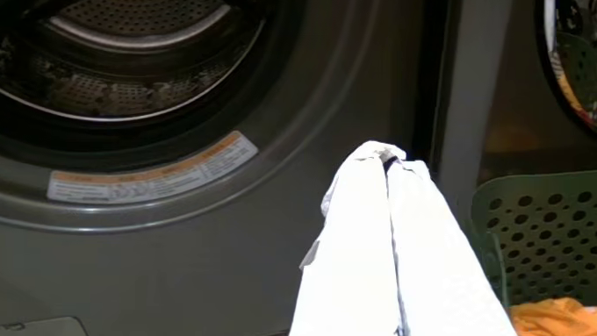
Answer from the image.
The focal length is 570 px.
<question>For this image, is the surface at (536, 38) less than 300 mm away from the camera? Return a boolean.</question>
<answer>false</answer>
<question>Less than 1500 mm between the lens and the surface at (216, 17)? Return a boolean.</question>
<answer>true</answer>
<question>From where the camera sits, does the surface at (164, 265) lie nearer than the surface at (76, 75)? Return a boolean.</question>
<answer>true</answer>
